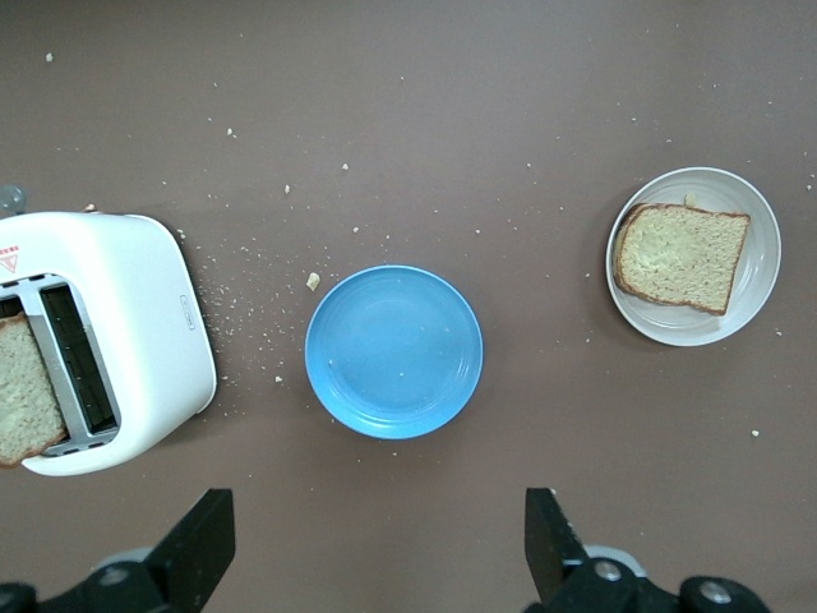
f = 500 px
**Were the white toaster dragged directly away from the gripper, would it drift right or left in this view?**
left

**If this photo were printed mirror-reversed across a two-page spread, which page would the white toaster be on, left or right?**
right

